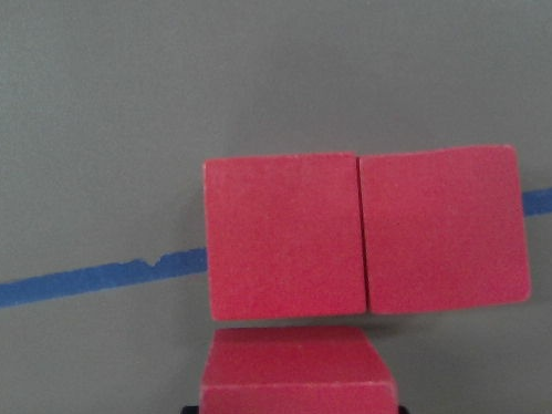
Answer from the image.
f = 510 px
Judging by the image, how wide do you think the block located at (283, 214) is? Round it. Just about 5 cm.
Camera distance of the block located at (283, 214)? Round it. Maybe 16 cm.
